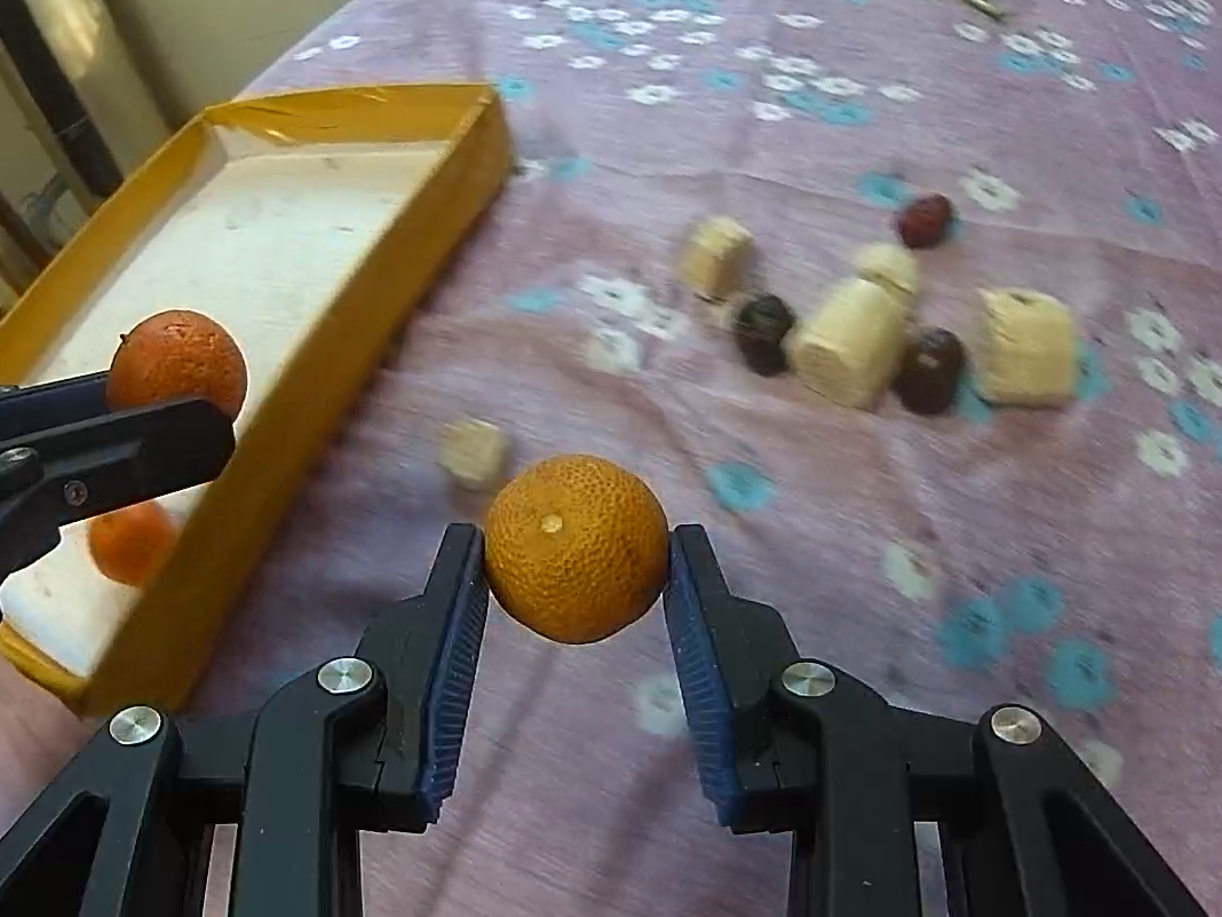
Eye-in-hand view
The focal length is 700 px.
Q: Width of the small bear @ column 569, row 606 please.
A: This image doesn't seem to have a small bear in it.
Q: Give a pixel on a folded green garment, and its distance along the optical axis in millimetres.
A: I don't see any folded green garment in this image.
